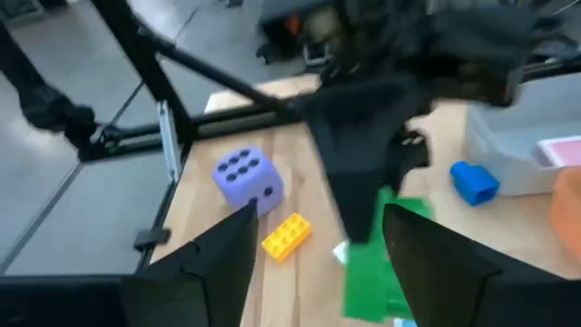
**If the die at (x=245, y=175) were moved farther out on its current side of the gripper, which way would it go in the image, left or right?**
Left.

**If each object's y is its pixel distance from the top edge of the image, which is nearer zero, the die at (x=245, y=175) or the yellow brick at (x=291, y=232)?**
The die.

